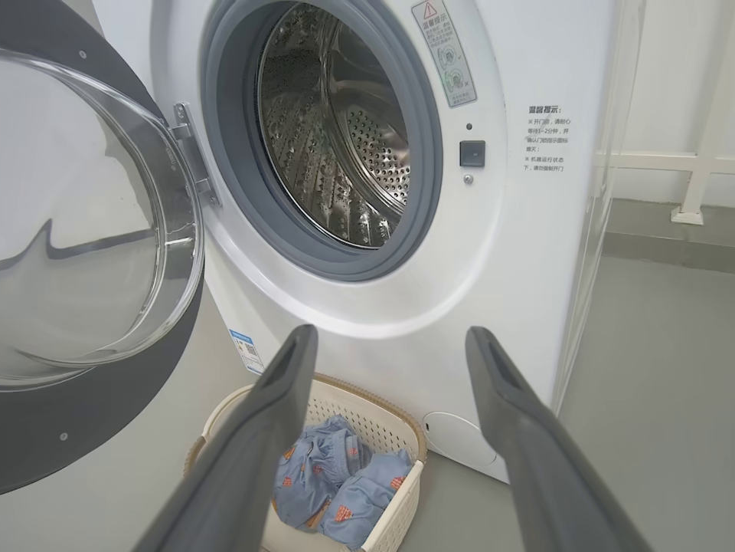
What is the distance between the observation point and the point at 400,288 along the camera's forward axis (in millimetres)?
460

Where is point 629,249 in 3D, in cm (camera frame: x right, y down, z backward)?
(70.3, -7.2, -98.8)

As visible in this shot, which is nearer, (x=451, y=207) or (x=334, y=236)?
(x=451, y=207)

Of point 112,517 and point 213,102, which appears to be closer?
point 213,102

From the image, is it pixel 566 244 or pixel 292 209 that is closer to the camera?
pixel 566 244

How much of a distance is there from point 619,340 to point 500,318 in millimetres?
529

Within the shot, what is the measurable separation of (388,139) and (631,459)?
68.3 centimetres

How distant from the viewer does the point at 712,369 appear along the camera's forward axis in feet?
2.07

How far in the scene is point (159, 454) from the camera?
676mm

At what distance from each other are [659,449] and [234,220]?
2.396 feet

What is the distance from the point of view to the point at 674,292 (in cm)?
84.1

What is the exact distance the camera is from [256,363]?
2.482 ft

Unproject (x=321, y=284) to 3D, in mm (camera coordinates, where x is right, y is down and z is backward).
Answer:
(-67, 12, -542)

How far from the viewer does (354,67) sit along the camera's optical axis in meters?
0.73

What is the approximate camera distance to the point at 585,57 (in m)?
0.25

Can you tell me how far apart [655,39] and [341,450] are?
117.6 centimetres

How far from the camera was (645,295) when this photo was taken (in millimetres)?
848

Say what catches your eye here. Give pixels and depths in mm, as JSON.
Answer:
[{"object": "basket", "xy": [396, 499], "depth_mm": 378}, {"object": "pale railing", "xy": [733, 164], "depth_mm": 893}]
